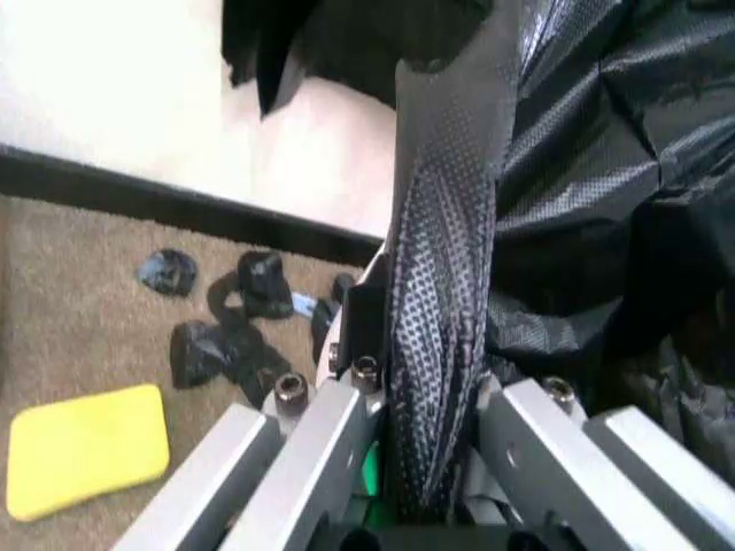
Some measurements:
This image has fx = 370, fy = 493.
closest to cam between the surface at (164, 111) and the yellow sponge @ (86, 448)?
=> yellow sponge @ (86, 448)
What depth does the camera see the surface at (40, 491) at (cm)?
=> 29.9
Okay, the surface at (125, 29) versus the surface at (66, 173): which one's closer to the camera?
=> surface at (125, 29)
the depth at the surface at (21, 145) (cm)?
=> 41.3
